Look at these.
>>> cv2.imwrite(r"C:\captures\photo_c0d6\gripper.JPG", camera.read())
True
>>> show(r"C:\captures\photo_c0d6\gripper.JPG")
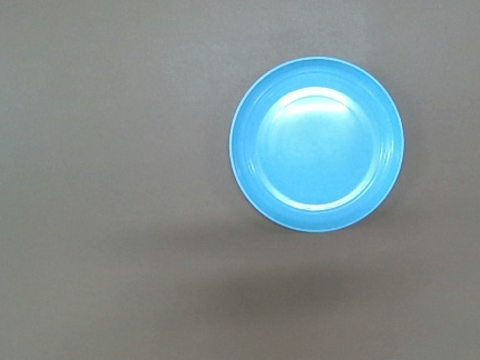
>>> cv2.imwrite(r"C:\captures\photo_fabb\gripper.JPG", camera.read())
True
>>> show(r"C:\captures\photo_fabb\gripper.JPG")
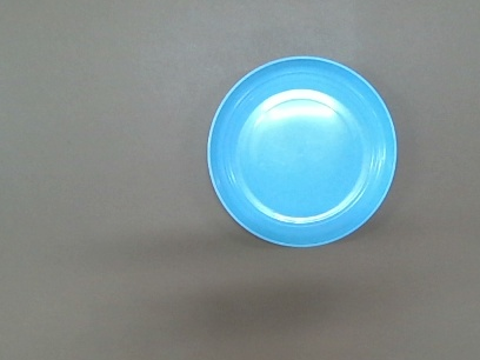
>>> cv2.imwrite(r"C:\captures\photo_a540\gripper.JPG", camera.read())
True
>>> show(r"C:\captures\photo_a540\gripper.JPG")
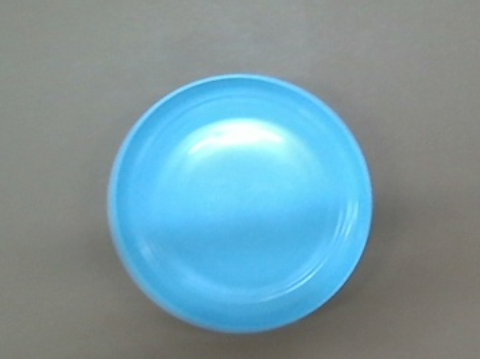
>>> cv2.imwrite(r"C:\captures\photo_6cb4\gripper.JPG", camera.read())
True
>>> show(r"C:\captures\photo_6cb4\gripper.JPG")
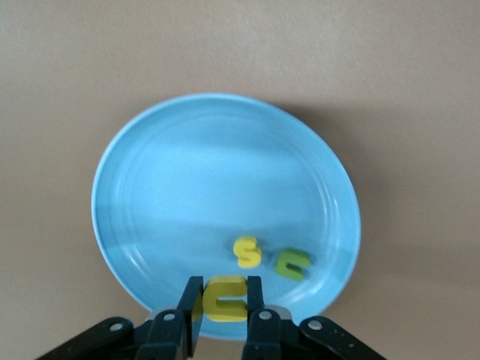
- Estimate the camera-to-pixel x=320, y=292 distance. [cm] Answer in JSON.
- {"estimate_cm": 22.3}
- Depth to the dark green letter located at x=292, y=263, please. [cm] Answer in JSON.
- {"estimate_cm": 23.3}
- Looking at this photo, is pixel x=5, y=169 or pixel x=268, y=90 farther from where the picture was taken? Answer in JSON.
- {"estimate": "pixel x=5, y=169"}
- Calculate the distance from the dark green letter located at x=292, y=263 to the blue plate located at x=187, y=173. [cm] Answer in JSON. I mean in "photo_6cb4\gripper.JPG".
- {"estimate_cm": 10.9}
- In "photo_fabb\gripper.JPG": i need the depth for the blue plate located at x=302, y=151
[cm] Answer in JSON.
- {"estimate_cm": 49.6}
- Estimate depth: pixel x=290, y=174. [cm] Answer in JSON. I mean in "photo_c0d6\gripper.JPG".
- {"estimate_cm": 51.0}
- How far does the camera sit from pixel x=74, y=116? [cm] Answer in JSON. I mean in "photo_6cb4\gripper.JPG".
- {"estimate_cm": 22.3}
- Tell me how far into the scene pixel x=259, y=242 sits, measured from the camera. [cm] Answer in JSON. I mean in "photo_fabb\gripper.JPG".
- {"estimate_cm": 51.2}
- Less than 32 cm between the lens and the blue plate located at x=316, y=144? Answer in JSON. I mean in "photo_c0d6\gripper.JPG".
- {"estimate": false}
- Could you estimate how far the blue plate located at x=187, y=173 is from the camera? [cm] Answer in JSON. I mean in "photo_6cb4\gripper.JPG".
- {"estimate_cm": 22.1}
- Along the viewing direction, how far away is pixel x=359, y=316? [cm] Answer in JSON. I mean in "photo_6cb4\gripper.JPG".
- {"estimate_cm": 25.0}
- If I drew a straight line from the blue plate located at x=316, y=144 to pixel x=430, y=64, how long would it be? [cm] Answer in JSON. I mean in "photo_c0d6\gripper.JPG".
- {"estimate_cm": 16.0}
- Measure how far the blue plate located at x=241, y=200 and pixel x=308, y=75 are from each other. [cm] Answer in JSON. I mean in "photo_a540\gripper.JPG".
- {"estimate_cm": 11.0}
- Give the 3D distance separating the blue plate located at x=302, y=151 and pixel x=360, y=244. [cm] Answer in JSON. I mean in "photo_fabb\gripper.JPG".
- {"estimate_cm": 12.5}
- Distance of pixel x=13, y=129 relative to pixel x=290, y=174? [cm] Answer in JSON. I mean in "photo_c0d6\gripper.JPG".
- {"estimate_cm": 33.2}
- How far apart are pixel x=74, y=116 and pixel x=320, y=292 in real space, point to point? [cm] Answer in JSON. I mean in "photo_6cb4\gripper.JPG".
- {"estimate_cm": 23.3}
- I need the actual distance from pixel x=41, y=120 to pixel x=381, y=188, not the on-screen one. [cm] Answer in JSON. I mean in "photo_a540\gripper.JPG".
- {"estimate_cm": 27.0}
